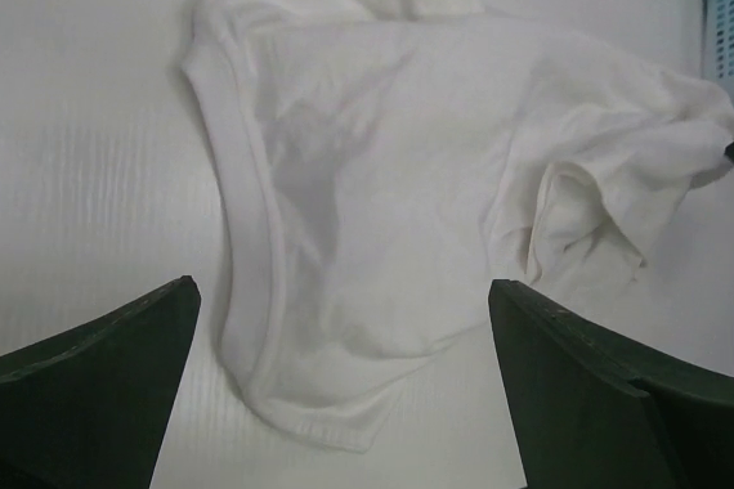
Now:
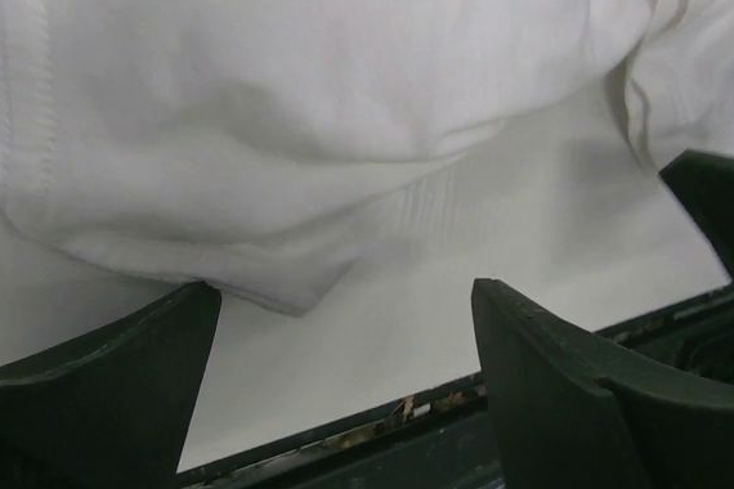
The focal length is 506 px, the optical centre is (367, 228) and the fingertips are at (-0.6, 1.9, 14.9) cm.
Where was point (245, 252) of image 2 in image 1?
[331, 414]
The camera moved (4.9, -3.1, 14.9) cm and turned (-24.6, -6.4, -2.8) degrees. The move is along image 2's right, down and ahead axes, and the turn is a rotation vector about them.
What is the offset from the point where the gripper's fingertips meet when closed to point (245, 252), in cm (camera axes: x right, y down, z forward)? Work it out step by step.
Match in image 1: (331, 414)
Lens distortion: small
With the camera's turn undone = (331, 414) rotated by (24.6, 6.4, 2.8) degrees = (386, 188)
Shift in x = 386 - 245 = 141 px
Pixels from centre = 386 - 367 = 19 px
Depth = (focal length * move right - pixels from centre * move ahead) / shift = (506 * 4.9 - 19 * 14.9) / 141 = (2479.4 - 283.1) / 141 = 2196.3 / 141 = 15.6 cm
Right of the camera = (x - centre x) * depth / focal length = (245 - 367) * 15.6 / 506 = -3.8 cm
Down from the camera = (y - centre y) * depth / focal length = (252 - 228) * 15.6 / 506 = 0.7 cm
From the fingertips = (right, down, depth) - fingertips = (-3.8, 0.7, 15.6) - (-0.6, 1.9, 14.9) = (-3.2, -1.2, 0.7) cm
Between the fingers? maybe
